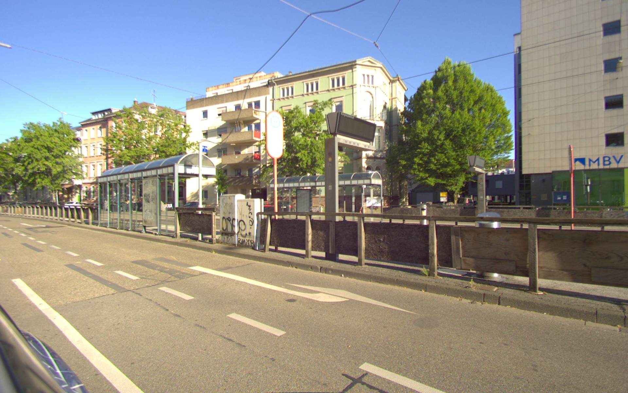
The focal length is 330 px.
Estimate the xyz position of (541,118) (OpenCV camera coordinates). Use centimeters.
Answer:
(2334, -753, 3273)

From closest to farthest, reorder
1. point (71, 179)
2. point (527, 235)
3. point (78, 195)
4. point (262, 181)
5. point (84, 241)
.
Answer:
point (527, 235), point (84, 241), point (262, 181), point (71, 179), point (78, 195)

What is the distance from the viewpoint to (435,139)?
28.5m

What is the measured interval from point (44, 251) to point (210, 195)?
3612 cm

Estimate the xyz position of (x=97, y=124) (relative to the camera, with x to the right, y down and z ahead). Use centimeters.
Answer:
(-3803, -1231, 5863)

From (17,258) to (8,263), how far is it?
2.82 ft

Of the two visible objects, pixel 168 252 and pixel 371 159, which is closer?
pixel 168 252

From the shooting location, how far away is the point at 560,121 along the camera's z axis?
31.7 metres

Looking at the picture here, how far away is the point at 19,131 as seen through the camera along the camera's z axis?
53.7 metres

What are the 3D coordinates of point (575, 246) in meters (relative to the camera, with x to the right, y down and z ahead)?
(3.53, 0.65, 4.33)

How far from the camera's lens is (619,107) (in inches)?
1141

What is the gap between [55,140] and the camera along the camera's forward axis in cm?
5296

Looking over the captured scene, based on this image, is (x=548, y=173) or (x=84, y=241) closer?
(x=84, y=241)

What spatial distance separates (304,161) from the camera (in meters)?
30.1

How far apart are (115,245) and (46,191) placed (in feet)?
241

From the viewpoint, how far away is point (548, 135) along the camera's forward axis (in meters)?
32.4

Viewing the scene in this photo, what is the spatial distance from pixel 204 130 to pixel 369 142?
138 feet

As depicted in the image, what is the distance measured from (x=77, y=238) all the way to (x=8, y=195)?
86.0 metres

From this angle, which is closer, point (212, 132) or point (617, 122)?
point (617, 122)

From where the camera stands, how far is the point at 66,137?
58832mm

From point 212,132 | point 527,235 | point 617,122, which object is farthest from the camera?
point 212,132

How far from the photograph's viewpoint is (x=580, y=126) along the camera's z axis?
3070 cm

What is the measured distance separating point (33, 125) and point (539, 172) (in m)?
71.8
